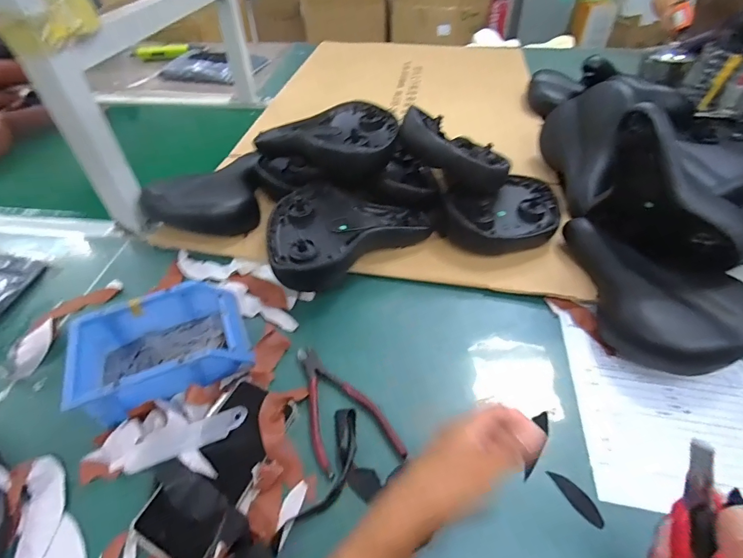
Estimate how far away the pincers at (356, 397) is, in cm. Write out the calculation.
Edges: (301, 349), (331, 478)
Actual size ~ 14.8 cm
Apparent size = sqrt((331 - 301)**2 + (478 - 349)**2) = 132 px
Focal length ~ 390 px
Distance from the camera = focal length * actual size / apparent size = 390 * 14.8 / 132 = 43.7 cm
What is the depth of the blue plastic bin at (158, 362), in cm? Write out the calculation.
Edges: (62, 382), (243, 321)
Actual size ~ 22.4 cm
Apparent size = sqrt((243 - 62)**2 + (382 - 321)**2) = 191 px
Distance from the camera = focal length * actual size / apparent size = 390 * 22.4 / 191 = 45.7 cm
